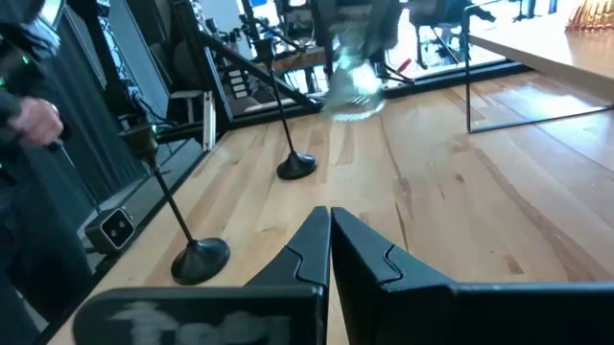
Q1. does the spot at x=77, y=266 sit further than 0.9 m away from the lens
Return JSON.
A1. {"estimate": false}

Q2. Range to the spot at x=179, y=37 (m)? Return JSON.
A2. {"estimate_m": 0.704}

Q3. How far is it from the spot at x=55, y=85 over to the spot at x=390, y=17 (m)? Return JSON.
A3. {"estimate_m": 2.776}

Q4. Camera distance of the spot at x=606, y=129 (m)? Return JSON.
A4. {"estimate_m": 0.406}

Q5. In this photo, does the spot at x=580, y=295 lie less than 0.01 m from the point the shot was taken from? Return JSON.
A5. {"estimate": false}

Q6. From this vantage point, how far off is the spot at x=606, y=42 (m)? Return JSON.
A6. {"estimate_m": 0.260}

